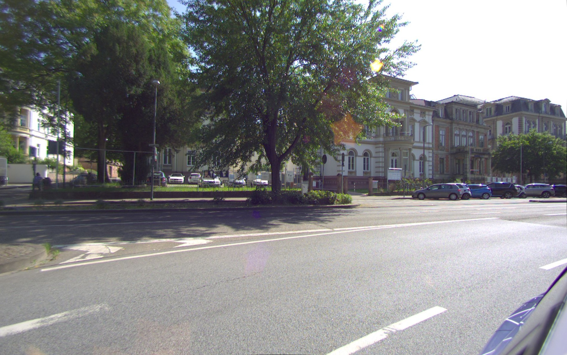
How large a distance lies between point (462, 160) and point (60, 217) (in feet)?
167

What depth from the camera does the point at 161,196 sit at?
2108cm

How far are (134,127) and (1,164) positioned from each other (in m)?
27.5

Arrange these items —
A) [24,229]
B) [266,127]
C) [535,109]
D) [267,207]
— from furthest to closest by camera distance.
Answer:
1. [535,109]
2. [266,127]
3. [267,207]
4. [24,229]

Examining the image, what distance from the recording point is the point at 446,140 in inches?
1759

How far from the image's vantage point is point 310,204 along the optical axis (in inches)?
640

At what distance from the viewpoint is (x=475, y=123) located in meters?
47.0

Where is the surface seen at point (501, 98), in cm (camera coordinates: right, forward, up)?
(4896, 6461, 1609)

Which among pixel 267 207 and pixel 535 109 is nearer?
pixel 267 207

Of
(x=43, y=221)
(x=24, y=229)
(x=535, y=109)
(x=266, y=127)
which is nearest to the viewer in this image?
(x=24, y=229)

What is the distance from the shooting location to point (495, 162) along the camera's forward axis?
2149 inches

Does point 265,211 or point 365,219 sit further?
point 265,211

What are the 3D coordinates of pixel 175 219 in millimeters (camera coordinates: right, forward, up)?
(-3743, 10571, -1567)

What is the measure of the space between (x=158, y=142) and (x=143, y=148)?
118 cm

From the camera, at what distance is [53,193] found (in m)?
18.2

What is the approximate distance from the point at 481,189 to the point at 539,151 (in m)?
28.7

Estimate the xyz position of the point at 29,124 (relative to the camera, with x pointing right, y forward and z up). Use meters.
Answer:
(-39.57, 46.30, 7.53)

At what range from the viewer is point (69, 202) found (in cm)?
1670

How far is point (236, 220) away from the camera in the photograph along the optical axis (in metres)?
10.2

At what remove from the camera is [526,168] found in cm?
4811

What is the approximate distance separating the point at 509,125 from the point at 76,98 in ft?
260

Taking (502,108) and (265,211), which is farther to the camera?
(502,108)

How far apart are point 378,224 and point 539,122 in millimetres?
71040
